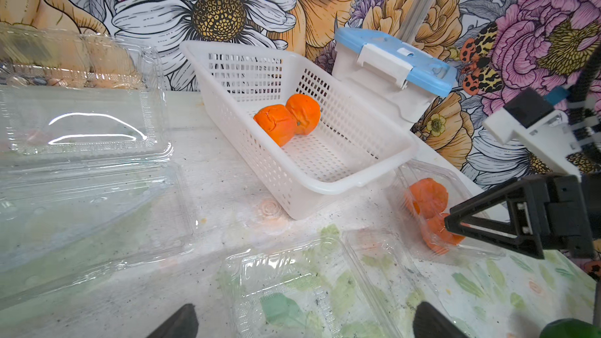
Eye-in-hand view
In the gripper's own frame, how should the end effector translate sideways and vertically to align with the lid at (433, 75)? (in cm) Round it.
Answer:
right by 22 cm; up by 8 cm
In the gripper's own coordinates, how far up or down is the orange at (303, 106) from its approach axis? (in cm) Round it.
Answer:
up by 3 cm
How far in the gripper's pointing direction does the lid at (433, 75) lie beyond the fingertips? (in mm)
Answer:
366 mm
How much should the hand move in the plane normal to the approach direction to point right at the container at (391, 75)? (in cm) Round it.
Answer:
right by 15 cm; up by 8 cm
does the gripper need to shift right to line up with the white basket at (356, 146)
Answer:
yes
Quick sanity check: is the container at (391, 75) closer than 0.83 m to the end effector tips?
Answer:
yes
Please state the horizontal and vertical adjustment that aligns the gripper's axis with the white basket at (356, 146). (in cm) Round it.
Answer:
right by 10 cm; down by 4 cm
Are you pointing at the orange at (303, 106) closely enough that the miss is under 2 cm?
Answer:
no
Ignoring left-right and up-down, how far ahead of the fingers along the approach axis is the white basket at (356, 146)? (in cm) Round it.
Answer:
38 cm
